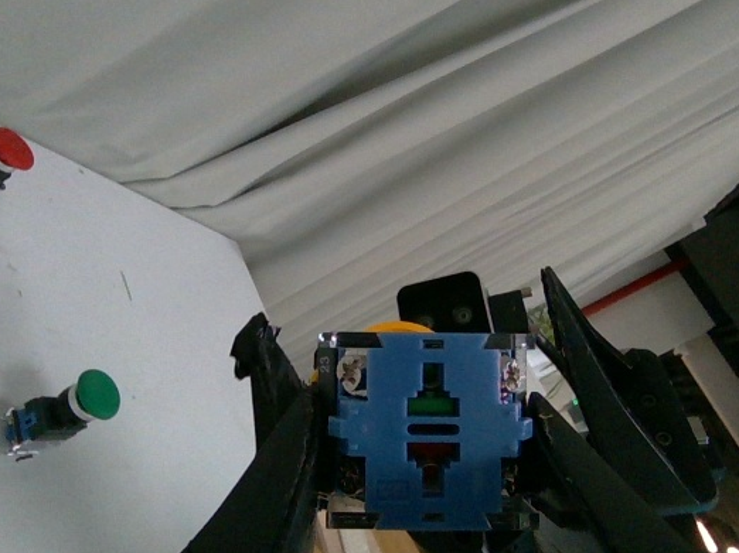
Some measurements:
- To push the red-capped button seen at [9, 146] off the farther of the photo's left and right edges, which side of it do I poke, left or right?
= left
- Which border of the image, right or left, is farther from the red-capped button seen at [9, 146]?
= right
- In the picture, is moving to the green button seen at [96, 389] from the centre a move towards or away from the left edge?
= towards
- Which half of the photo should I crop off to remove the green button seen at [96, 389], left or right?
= left
